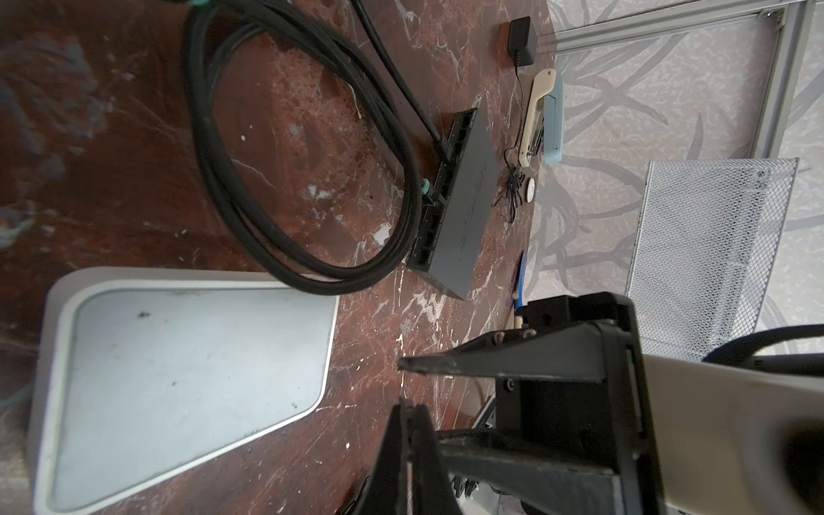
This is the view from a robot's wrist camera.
in-plane offset from the gripper axis to the dark grey slab at (464,201) (centimeters; use signs: + is right and down) = 5.6, -0.6
TCP advance needed to reach the dark grey slab at (464,201) (centimeters) = 21.4
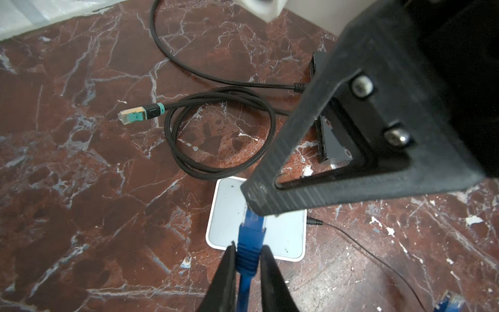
in-plane offset from the gripper axis to the blue connector at (249,243) (centimeters; use signs: + is right and down) = 0.1, -1.1
TCP advance needed to reach the plug at (314,221) (centimeters) = 8.6
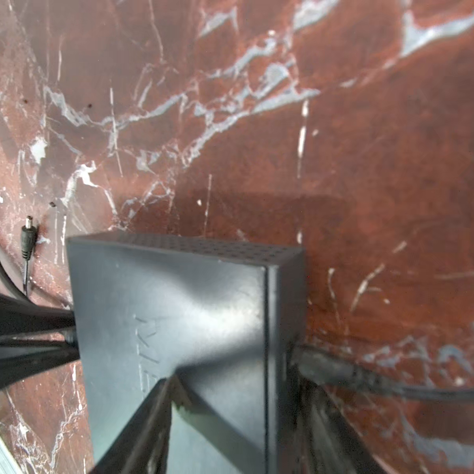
in-plane offset from the gripper axis to the plug at (28,235) (centimeters; positive means right and down) = -13.9, -0.7
TCP advance needed to reach the plug at (28,235) (centimeters) = 10.5
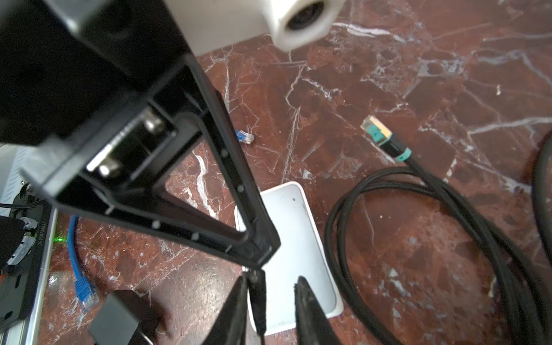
in-plane offset from the gripper axis to the adapter block at (119,316) (centimeters; count right and down as positive) = -13.2, 9.7
TCP advance needed to reach the adapter block at (119,316) (centimeters) = 4.1
